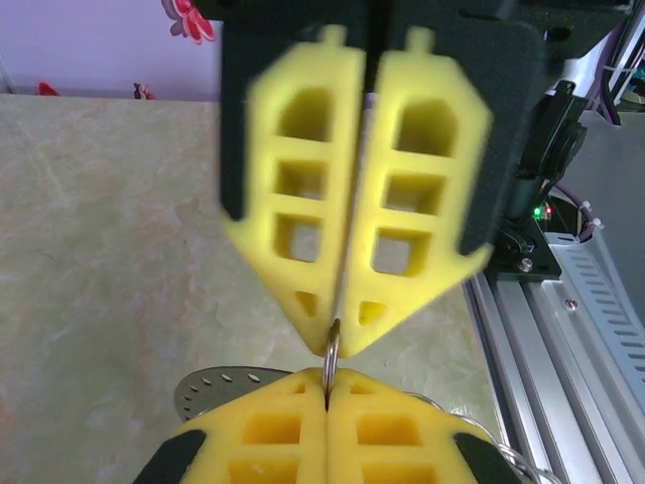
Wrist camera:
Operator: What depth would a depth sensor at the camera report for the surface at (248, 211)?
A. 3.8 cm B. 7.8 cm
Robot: B
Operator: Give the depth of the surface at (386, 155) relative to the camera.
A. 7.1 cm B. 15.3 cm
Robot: A
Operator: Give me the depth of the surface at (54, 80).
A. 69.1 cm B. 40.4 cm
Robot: A
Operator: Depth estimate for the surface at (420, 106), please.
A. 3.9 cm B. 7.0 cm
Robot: B
